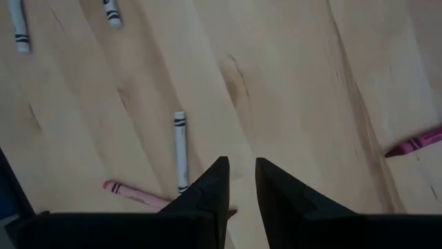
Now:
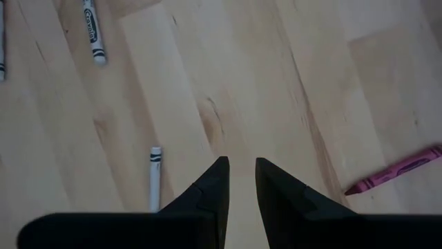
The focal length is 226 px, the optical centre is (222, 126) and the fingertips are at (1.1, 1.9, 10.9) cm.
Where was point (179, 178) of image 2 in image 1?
[204, 142]
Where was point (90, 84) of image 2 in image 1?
[108, 49]
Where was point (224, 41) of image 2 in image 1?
out of view
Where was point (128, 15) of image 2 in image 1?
out of view
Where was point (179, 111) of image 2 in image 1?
[200, 73]
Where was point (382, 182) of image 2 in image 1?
[431, 143]
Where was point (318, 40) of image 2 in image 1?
out of view
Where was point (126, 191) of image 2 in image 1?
[153, 156]
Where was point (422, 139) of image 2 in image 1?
out of view
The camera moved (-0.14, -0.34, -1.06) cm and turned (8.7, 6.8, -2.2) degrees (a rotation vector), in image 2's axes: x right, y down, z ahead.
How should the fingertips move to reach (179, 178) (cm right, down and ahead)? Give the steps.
Same point in image 1: (204, 142)
Lens distortion: small
With the camera's turn undone = (204, 142) rotated by (-8.7, -6.8, 2.2) degrees = (175, 176)
Shift in x = 175 - 179 = -4 px, too small to triangulate
Depth by eye ~ 19.7 cm
Right of the camera = (x - centre x) * depth / focal length = (179 - 222) * 19.7 / 226 = -3.7 cm
Down from the camera = (y - centre y) * depth / focal length = (178 - 126) * 19.7 / 226 = 4.5 cm
From the fingertips = (right, down, depth) - fingertips = (-3.7, 4.5, 19.7) - (1.1, 1.9, 10.9) = (-4.8, 2.6, 8.8) cm
If I closed now, would that point be between the fingertips? no
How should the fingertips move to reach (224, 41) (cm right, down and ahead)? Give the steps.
Same point in image 1: out of view, so can't triangulate
Depth by eye ~ 19.4 cm
Right of the camera = (x - centre x) * depth / focal length = (224 - 222) * 19.4 / 226 = 0.2 cm
Down from the camera = (y - centre y) * depth / focal length = (41 - 126) * 19.4 / 226 = -7.3 cm
From the fingertips = (right, down, depth) - fingertips = (0.2, -7.3, 19.4) - (1.1, 1.9, 10.9) = (-0.9, -9.2, 8.5) cm
If I closed now, would that point be between the fingertips? no
